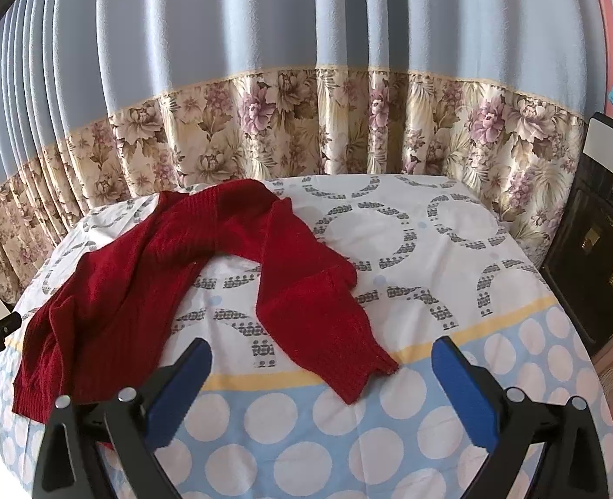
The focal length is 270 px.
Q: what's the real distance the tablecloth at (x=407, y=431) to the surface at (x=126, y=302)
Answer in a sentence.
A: The segment joining the tablecloth at (x=407, y=431) and the surface at (x=126, y=302) has a length of 34.7cm.
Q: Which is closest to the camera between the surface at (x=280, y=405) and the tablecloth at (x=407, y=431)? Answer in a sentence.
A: Of the tablecloth at (x=407, y=431) and the surface at (x=280, y=405), the one nearer the lens is the tablecloth at (x=407, y=431).
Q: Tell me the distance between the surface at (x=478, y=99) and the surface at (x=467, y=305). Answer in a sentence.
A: As the crow flies, the surface at (x=478, y=99) to the surface at (x=467, y=305) is 51.6cm.
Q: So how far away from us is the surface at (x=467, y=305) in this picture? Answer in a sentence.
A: The surface at (x=467, y=305) lies at roughly 27.4cm from the camera.
